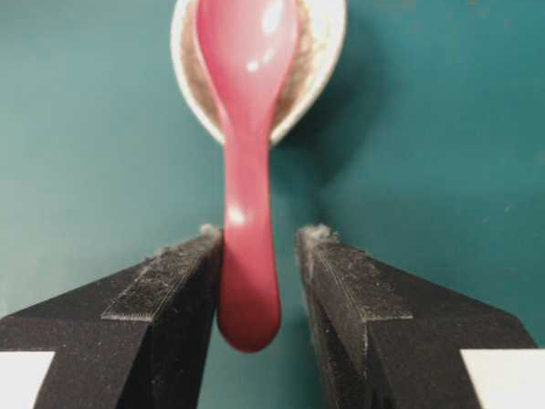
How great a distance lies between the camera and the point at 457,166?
0.690ft

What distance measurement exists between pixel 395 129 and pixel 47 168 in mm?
135

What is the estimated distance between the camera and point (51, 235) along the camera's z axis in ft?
0.713

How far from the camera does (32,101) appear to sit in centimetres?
24.9

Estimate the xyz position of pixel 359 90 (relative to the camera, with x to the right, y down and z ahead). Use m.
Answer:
(0.033, -0.044, 0.230)

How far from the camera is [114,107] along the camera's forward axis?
0.242m

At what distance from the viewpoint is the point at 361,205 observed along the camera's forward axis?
208mm

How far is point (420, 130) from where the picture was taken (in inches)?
8.61

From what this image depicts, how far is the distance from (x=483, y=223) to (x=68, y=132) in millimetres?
161

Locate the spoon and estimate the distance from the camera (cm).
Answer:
(247, 173), 17.1 cm

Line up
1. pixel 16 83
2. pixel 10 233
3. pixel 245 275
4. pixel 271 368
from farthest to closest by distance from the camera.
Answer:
pixel 16 83, pixel 10 233, pixel 271 368, pixel 245 275

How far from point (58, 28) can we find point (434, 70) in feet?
0.539

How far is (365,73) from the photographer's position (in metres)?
0.234

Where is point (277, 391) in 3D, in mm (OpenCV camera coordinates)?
(2, 57, 181)

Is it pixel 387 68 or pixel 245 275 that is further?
pixel 387 68

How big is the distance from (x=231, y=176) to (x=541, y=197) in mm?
107

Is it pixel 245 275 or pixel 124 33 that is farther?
pixel 124 33

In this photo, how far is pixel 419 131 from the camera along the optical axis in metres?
0.219
